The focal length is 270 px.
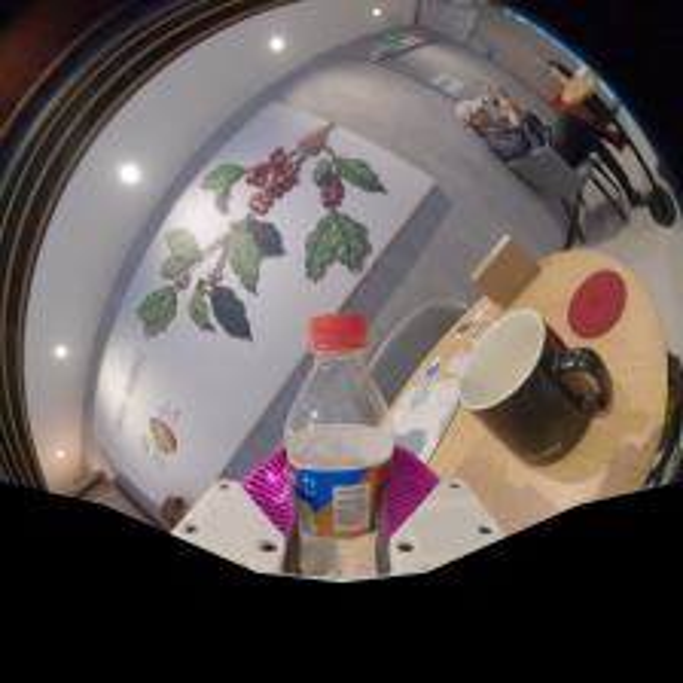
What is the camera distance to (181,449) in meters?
1.389

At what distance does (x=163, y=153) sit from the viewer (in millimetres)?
1108

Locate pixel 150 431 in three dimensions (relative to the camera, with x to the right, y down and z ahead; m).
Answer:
(-1.301, 0.622, 1.386)

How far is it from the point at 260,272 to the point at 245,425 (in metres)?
0.824

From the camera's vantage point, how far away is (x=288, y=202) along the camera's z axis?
125.0 centimetres

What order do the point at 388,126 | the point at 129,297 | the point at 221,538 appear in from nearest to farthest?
the point at 221,538 → the point at 388,126 → the point at 129,297

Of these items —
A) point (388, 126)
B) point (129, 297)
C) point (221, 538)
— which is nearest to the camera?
point (221, 538)

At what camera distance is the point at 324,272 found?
127.7 cm

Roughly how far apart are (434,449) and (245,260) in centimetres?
127.6

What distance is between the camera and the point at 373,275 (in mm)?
1315

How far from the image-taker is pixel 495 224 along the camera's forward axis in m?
1.267

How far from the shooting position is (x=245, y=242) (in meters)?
1.273

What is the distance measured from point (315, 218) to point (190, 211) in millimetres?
783

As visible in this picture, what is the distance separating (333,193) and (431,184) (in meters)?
0.540

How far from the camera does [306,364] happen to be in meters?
1.364

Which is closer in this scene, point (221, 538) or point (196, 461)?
point (221, 538)

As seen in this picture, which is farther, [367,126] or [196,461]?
[196,461]

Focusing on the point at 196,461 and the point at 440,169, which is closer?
the point at 440,169

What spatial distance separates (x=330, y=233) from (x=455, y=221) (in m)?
0.696

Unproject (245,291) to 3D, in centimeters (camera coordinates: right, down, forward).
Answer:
(-49.4, -25.2, 129.4)

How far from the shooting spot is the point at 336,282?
50.37 inches

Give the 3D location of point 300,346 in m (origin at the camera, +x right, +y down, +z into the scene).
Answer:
(-0.204, 0.029, 1.311)

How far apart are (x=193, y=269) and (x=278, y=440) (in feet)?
3.529
